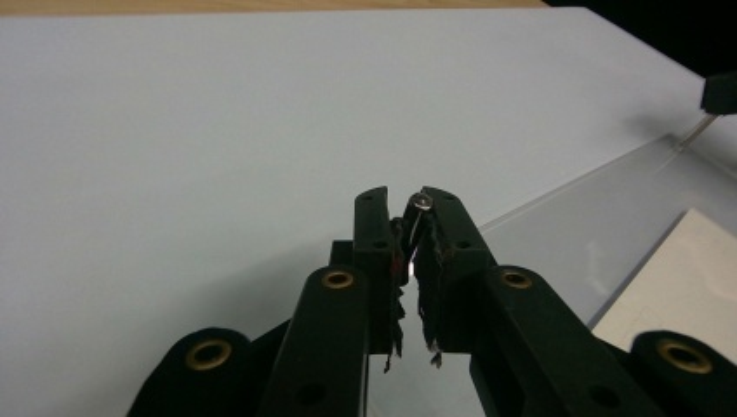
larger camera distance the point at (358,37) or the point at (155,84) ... the point at (358,37)
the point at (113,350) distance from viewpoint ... 0.11 m
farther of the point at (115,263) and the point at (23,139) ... the point at (23,139)
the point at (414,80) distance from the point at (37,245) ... 0.23 m
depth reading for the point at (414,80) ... 0.27 m
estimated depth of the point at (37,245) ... 0.13 m
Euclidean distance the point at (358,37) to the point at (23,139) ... 0.22 m
